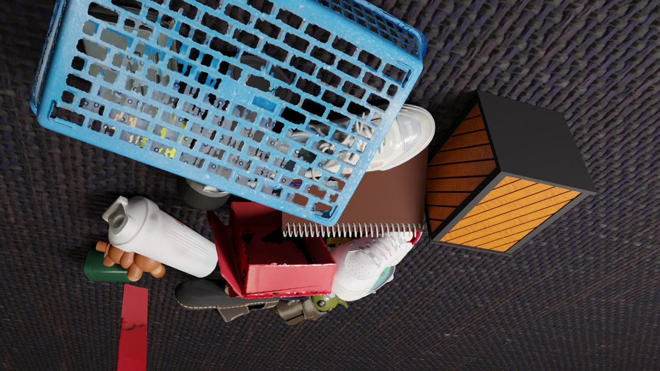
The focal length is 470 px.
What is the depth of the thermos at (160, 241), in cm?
84.9
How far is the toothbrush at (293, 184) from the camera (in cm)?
65.9
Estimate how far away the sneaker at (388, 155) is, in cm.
62.2
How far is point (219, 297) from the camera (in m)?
0.927
